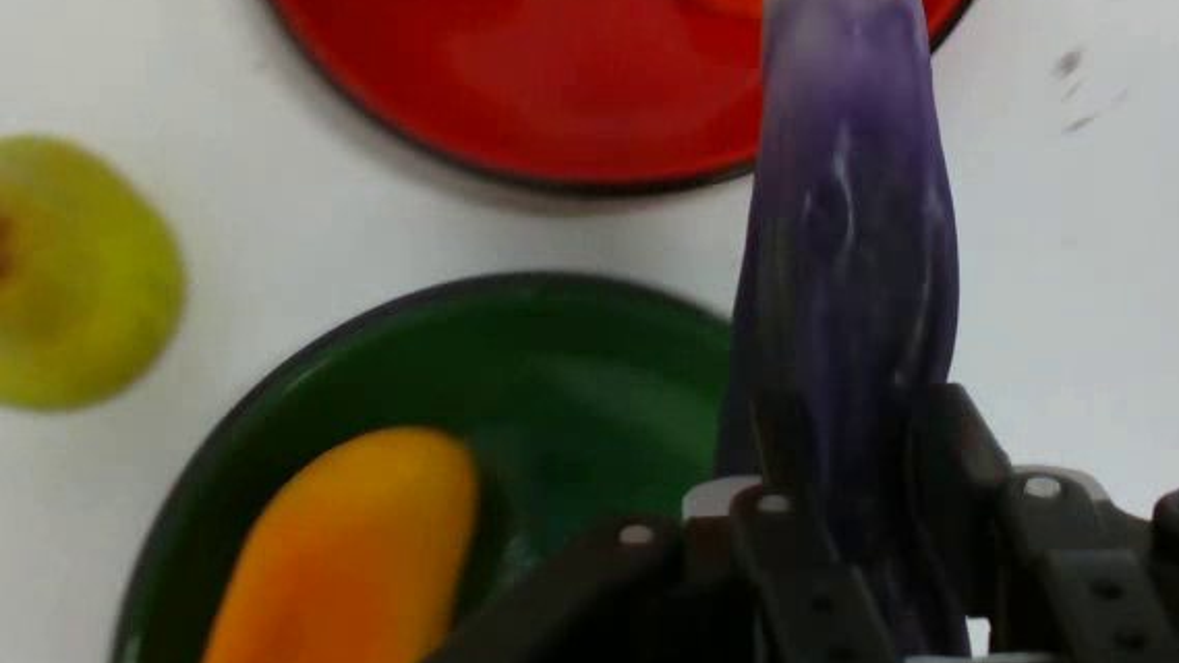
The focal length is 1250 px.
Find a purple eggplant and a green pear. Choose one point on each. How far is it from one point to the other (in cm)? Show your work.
Purple eggplant: pixel (852, 255), depth ≈ 18.6 cm
Green pear: pixel (75, 278), depth ≈ 32.4 cm
Difference across the image ≈ 17.8 cm
Depth difference = 32.4 - 18.6 = 13.8 cm
Straight-line distance = sqrt(difference across the image^2 + depth difference^2) = sqrt(17.8^2 + 13.8^2) = 22.5 cm
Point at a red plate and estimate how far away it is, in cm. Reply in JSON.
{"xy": [579, 67], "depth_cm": 39.0}
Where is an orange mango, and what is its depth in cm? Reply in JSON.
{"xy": [334, 626], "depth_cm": 31.6}
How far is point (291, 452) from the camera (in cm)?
35.0
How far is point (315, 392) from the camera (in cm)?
35.1
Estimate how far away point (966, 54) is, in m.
0.390
